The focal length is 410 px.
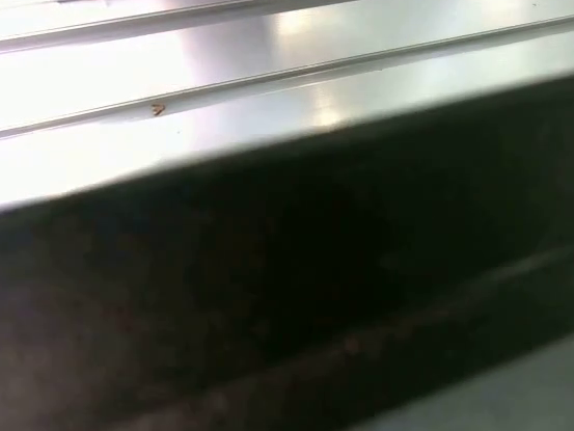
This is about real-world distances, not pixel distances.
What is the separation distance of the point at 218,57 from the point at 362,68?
7.2 centimetres

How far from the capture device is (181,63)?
19.7cm

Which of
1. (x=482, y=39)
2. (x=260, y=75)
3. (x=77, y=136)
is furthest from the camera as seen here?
(x=482, y=39)

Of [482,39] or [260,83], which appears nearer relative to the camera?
[260,83]

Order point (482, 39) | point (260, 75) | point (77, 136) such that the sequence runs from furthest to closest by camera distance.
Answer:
1. point (482, 39)
2. point (260, 75)
3. point (77, 136)

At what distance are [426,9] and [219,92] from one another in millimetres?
123

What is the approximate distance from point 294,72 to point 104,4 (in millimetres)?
93

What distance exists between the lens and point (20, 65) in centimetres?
18.4

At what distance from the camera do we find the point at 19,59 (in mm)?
184

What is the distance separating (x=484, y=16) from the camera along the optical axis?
8.94 inches

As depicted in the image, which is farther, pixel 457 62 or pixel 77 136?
pixel 457 62

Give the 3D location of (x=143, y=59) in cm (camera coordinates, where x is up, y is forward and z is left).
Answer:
(7.3, 19.4, 6.7)

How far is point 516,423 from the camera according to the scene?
17.7 centimetres

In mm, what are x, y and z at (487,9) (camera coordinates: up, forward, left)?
(115, 228, -113)

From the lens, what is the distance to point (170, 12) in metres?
0.200

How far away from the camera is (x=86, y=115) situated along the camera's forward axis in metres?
0.183

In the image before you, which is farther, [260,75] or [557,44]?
[557,44]

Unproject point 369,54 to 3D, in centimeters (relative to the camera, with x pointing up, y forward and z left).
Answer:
(8.3, 21.2, -4.2)

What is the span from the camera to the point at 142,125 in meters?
0.187

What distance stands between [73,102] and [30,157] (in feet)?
0.099

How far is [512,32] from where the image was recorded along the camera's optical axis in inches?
9.05

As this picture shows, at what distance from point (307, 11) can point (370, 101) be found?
5.7 cm

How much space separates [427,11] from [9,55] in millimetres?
206
